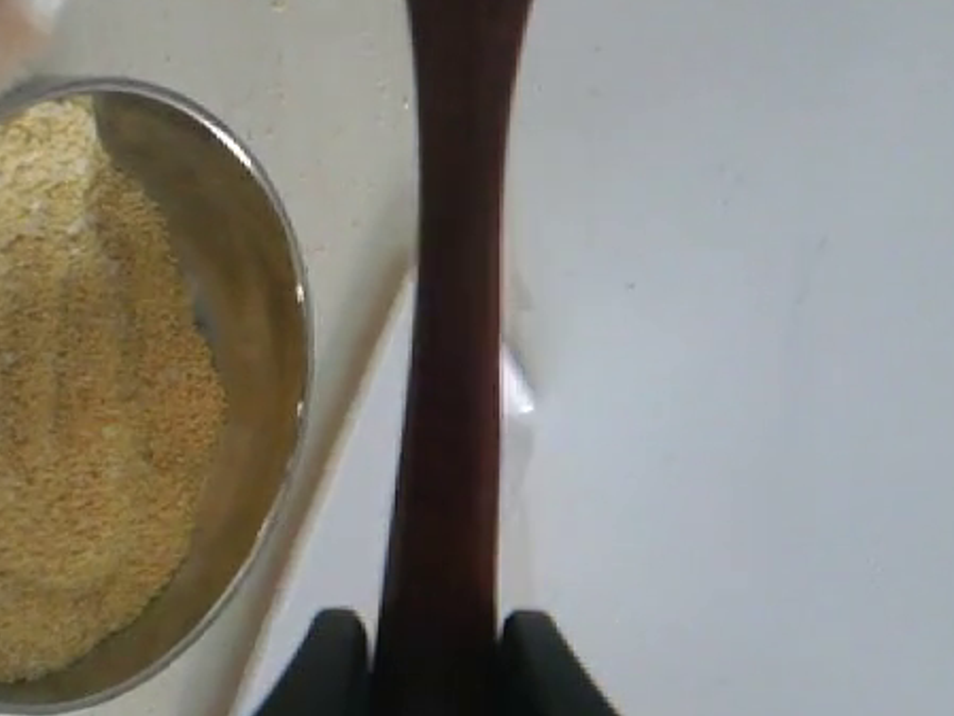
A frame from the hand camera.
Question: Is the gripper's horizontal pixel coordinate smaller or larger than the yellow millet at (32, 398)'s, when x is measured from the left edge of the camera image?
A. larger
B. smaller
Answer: A.

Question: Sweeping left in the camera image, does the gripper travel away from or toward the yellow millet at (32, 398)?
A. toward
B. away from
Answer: A.

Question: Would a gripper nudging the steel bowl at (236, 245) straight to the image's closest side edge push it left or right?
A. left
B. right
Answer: A.

